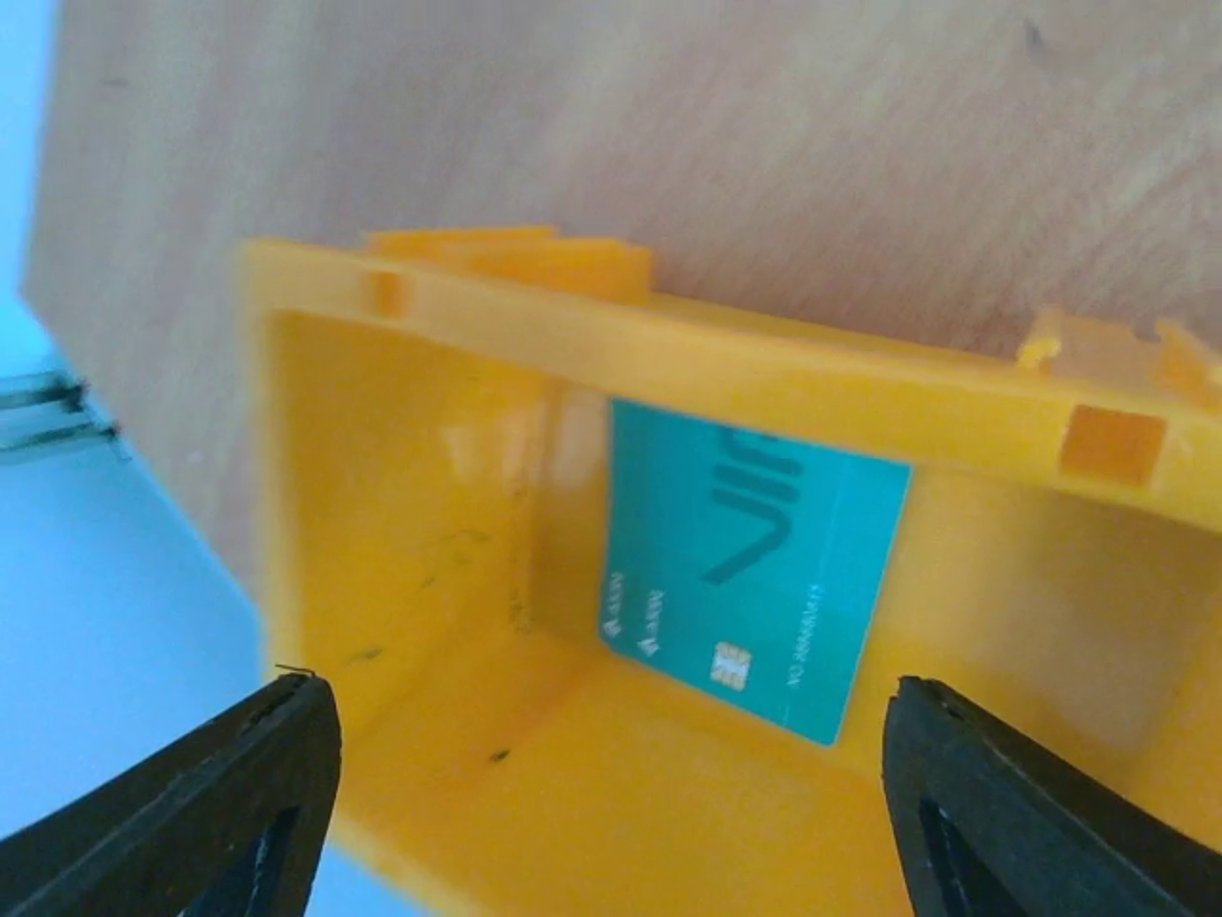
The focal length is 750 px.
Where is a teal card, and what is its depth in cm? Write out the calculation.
Pixel: (749, 539)
Edges: (608, 545), (872, 606)
Apparent size = √((872 − 608)² + (606 − 545)²) = 271 px
Physical size ≈ 6.4 cm
Depth = focal length × physical size / apparent size = 750 × 6.4 / 271 = 17.7 cm
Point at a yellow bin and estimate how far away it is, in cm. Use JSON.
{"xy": [531, 772], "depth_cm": 16.4}
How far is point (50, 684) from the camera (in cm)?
30.0
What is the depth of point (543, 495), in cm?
19.6
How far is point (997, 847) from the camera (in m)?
0.069
